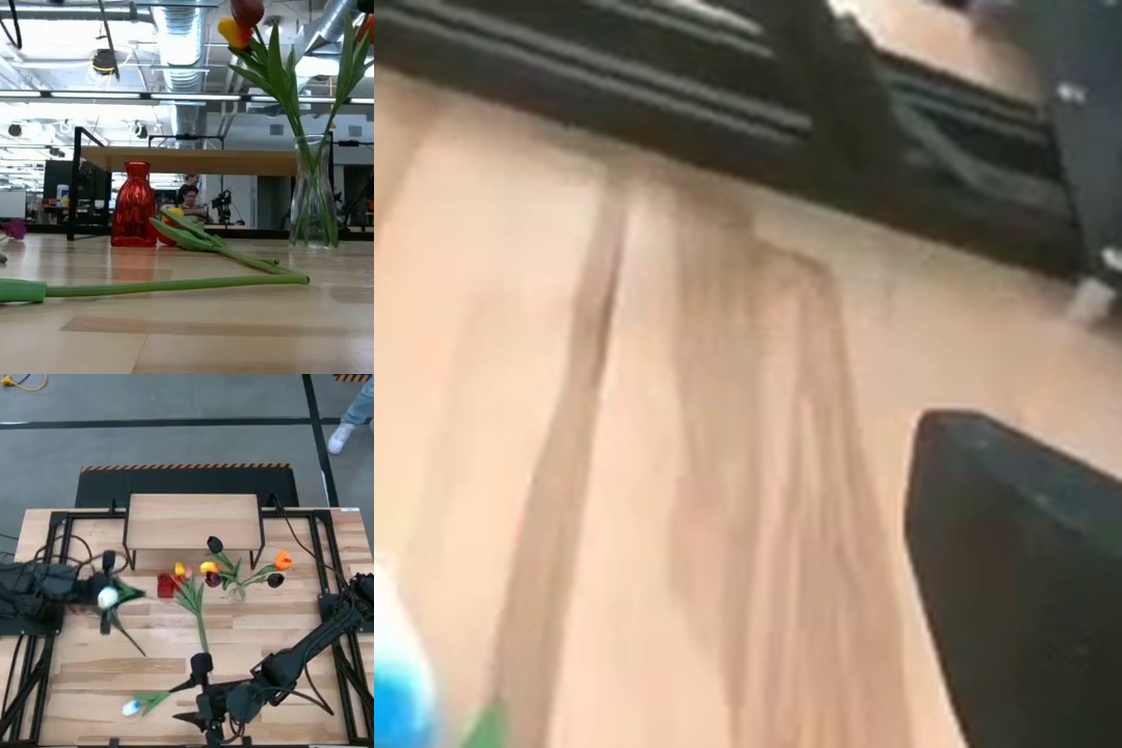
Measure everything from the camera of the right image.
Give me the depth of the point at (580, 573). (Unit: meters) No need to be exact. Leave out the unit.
0.39
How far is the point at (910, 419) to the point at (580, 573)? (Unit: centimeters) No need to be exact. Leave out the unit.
13
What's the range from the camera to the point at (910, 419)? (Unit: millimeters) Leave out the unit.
481
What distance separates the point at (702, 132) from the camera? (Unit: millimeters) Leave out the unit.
529
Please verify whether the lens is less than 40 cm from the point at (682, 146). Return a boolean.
False
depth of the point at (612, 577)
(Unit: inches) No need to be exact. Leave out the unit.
15
